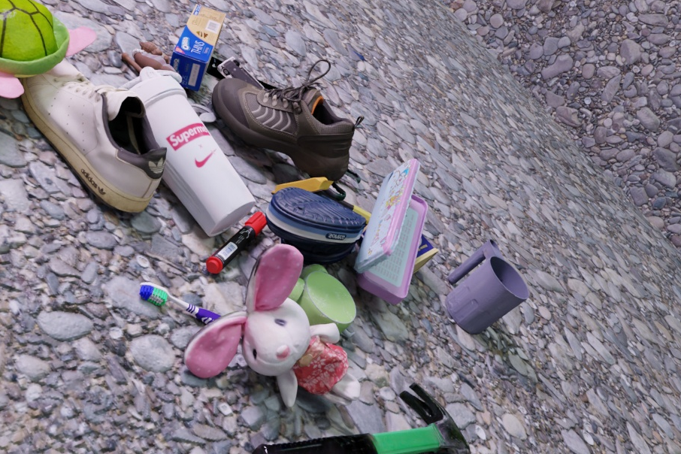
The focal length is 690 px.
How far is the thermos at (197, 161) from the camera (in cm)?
86.0
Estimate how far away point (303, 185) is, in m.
0.98
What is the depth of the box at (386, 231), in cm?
98.3
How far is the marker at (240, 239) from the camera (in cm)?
85.7
